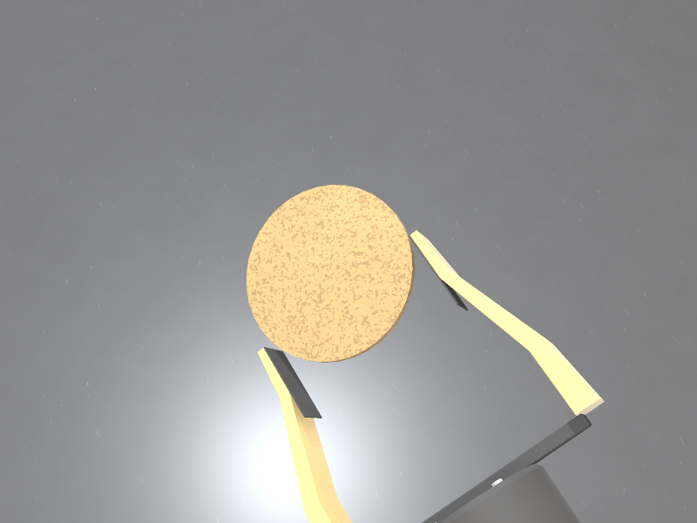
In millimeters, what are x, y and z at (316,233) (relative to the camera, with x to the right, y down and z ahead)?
(-16, -14, 421)

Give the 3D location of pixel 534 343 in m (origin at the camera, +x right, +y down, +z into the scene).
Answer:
(0.081, 0.036, 0.360)

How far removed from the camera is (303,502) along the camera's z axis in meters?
0.38

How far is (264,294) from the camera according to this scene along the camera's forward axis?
0.42 metres

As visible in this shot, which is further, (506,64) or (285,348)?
(506,64)

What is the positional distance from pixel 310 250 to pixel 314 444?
0.318 ft

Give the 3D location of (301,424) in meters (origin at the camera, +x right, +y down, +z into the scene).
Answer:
(-0.023, 0.079, 0.399)

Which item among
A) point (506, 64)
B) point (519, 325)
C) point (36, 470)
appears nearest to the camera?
point (519, 325)

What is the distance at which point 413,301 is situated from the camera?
1309 millimetres

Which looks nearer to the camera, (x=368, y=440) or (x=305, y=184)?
(x=368, y=440)

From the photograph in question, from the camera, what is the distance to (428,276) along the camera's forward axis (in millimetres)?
1335

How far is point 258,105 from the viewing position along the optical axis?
1.58 metres

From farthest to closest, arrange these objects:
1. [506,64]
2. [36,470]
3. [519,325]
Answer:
[506,64] > [36,470] > [519,325]

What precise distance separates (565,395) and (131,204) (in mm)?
1203

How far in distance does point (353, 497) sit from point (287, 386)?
77.3 centimetres

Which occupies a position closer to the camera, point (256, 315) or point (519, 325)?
point (519, 325)

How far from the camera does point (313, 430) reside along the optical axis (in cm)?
40.8

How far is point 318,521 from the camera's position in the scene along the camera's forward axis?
0.38 metres

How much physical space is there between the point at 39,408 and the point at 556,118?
102.2 cm

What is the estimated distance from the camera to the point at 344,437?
1.18 meters

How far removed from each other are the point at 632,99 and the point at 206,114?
0.81 metres

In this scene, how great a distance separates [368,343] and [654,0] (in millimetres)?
1577

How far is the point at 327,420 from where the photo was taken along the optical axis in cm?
119.4
